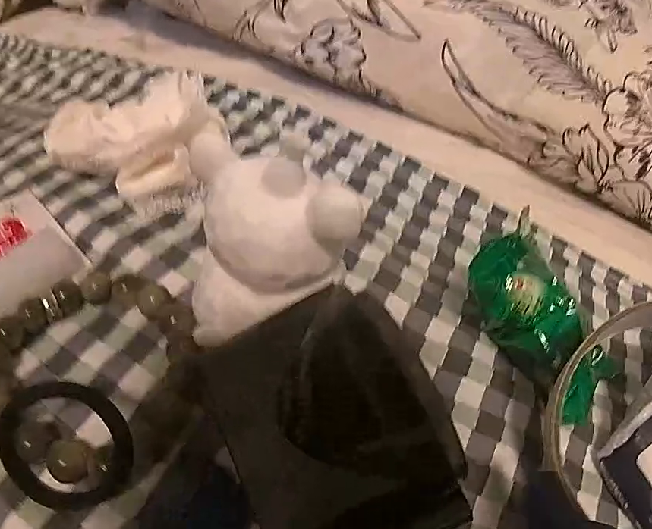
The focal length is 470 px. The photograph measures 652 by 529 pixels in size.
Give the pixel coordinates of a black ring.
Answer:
[64,444]

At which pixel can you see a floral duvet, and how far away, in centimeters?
(534,16), 26.4 centimeters

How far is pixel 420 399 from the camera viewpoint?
0.300 ft

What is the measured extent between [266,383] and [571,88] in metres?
0.28

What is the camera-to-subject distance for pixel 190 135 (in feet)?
0.63

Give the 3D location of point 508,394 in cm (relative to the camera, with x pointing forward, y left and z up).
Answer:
(15.4, -6.5, -4.6)

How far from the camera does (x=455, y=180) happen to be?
0.850 feet

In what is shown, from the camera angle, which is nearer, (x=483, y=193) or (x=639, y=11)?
(x=483, y=193)

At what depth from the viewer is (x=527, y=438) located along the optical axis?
0.14 metres

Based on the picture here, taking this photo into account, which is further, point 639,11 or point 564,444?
point 639,11

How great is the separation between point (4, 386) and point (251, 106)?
213 mm

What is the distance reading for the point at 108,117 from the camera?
7.37 inches

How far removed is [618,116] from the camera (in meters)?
0.26

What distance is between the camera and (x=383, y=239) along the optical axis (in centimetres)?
20.7

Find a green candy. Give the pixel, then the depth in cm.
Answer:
(527, 304), 15.1 cm

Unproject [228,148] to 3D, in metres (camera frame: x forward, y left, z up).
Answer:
(0.128, 0.028, 0.033)

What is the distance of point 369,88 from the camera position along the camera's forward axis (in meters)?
0.32

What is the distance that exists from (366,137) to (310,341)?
18.9cm

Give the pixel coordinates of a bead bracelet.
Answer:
[79,311]

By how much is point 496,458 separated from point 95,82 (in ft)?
1.06

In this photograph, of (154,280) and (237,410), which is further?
(154,280)
